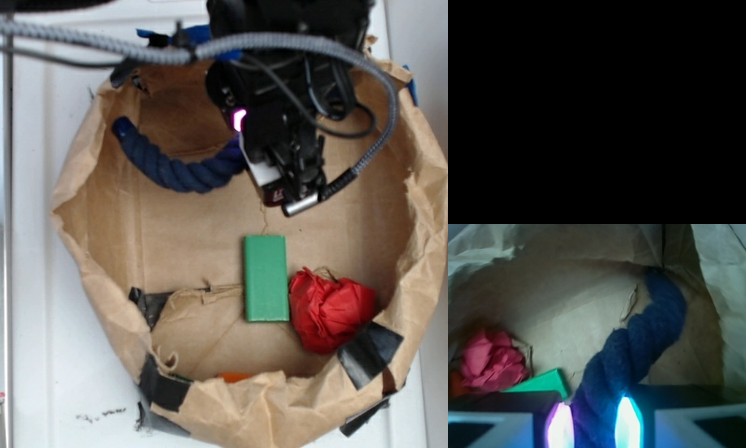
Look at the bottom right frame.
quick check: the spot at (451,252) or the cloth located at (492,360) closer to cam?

The spot at (451,252) and the cloth located at (492,360) differ in depth, and the closer of them is the spot at (451,252).

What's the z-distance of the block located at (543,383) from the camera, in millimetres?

The block located at (543,383) appears at a camera distance of 158 mm.

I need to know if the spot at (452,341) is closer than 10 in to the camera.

Yes

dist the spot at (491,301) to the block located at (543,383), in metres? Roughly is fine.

Measured in 3D, the distance from the spot at (491,301) to the block located at (543,383) is 0.09 m.

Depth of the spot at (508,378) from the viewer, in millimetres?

Along the camera's viewing axis, the spot at (508,378) is 149 mm out.

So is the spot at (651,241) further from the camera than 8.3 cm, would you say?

Yes

